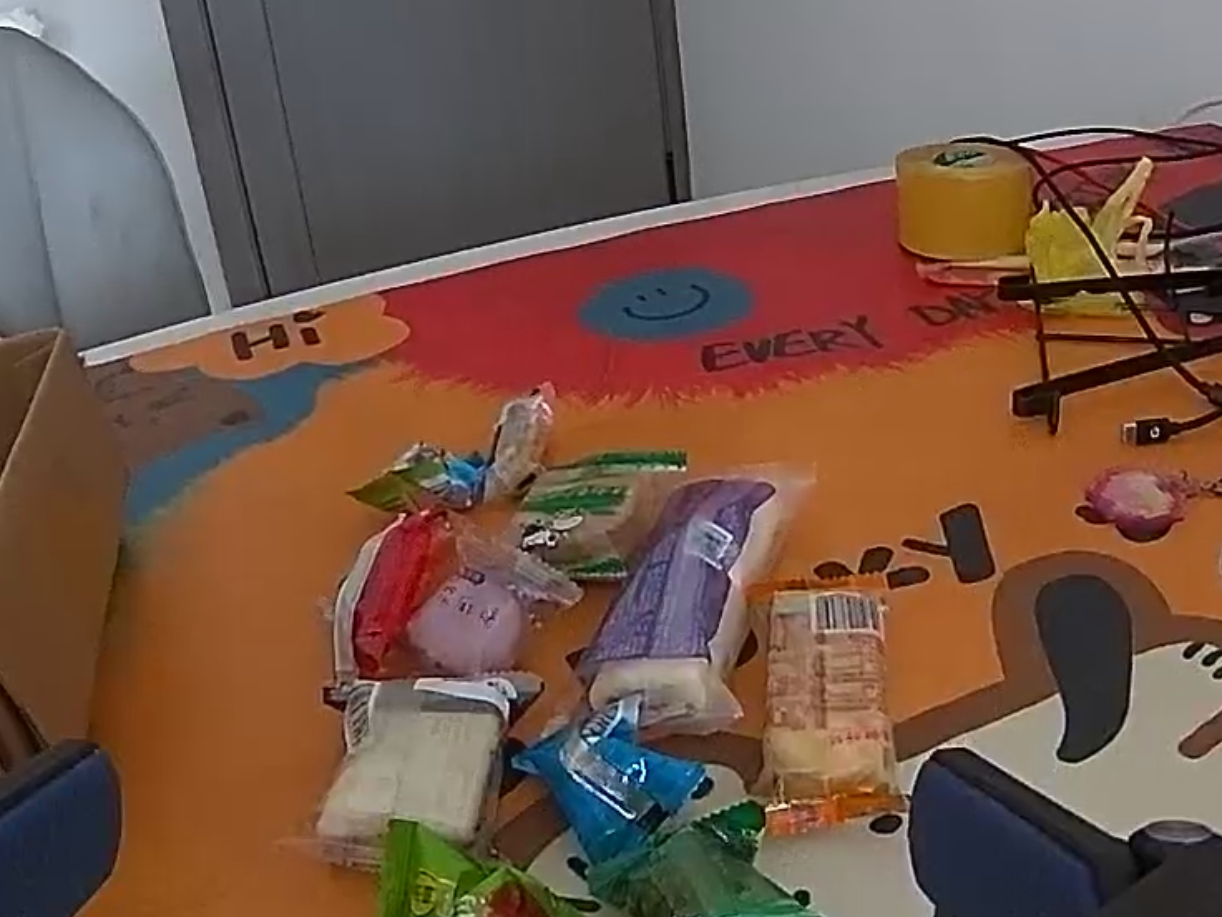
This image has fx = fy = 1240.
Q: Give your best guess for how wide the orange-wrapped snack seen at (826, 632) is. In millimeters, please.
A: 36 millimeters wide.
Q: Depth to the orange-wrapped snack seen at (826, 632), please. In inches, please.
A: That's 14.9 inches.
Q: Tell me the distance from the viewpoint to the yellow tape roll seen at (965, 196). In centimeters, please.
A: Approximately 63.4 centimeters.
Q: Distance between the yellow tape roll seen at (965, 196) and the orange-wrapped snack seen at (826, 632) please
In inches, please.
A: Roughly 14.0 inches.
